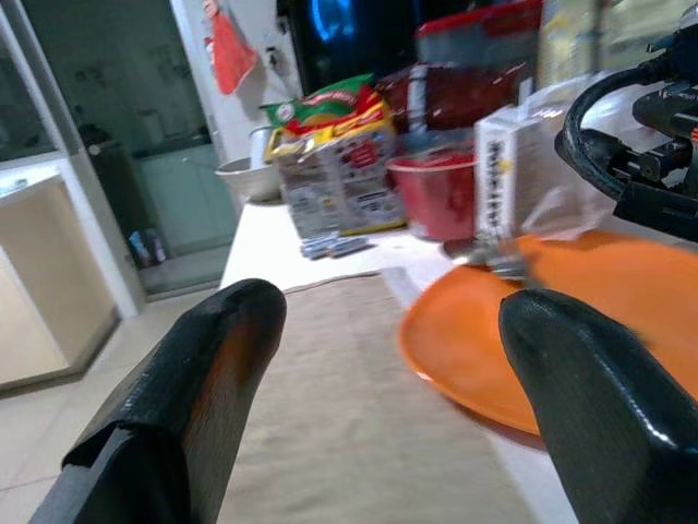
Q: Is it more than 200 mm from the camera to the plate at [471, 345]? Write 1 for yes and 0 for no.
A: 1
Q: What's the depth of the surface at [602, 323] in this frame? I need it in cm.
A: 7.4 cm.
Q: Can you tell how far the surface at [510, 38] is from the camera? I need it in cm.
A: 53.6 cm.
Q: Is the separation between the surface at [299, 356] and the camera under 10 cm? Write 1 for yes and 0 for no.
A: 0
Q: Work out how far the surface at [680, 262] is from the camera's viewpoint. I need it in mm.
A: 315 mm.
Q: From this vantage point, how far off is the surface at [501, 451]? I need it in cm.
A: 21.9 cm.
